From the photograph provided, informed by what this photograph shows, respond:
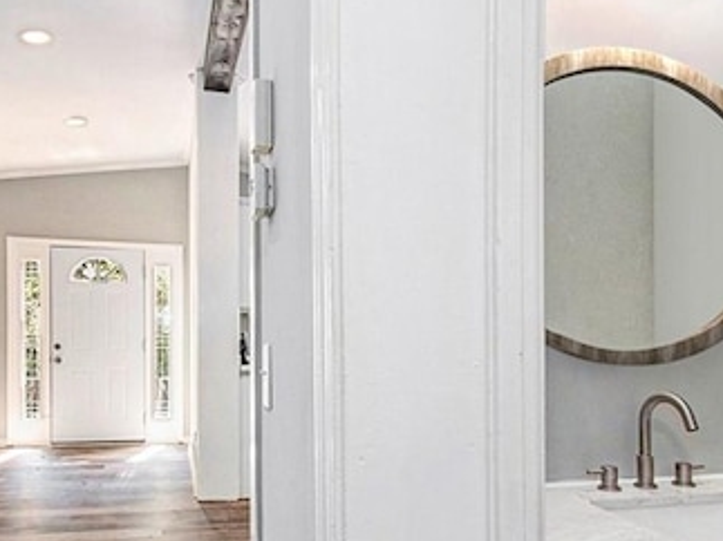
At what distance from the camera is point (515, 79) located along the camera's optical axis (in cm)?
79

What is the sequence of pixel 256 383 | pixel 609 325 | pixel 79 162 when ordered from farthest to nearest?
pixel 79 162 > pixel 609 325 > pixel 256 383

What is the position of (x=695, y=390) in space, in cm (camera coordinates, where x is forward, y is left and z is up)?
(170, -78, -29)

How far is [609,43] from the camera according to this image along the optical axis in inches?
68.0

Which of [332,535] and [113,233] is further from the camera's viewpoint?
[113,233]

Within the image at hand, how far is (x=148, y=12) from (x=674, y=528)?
11.4 ft

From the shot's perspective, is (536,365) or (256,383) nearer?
(536,365)

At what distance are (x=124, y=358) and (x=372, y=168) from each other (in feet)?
23.3

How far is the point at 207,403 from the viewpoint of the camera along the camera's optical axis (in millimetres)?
4516

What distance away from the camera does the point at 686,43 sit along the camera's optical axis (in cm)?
177

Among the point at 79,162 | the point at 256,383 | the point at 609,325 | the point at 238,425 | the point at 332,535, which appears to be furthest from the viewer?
the point at 79,162

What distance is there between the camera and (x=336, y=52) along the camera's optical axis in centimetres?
76

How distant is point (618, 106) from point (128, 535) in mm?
3284

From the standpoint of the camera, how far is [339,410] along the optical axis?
0.73m

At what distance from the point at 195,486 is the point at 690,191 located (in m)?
3.87

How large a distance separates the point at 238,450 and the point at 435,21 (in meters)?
4.18

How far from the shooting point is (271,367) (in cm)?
112

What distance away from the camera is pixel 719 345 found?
1.73 m

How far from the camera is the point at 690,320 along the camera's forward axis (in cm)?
171

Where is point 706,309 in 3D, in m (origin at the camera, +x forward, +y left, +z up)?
(1.72, -0.81, -0.10)

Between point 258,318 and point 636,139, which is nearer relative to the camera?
point 258,318

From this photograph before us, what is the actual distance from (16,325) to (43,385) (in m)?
0.66

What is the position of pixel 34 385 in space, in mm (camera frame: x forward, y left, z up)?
(7035, 3328, -1180)
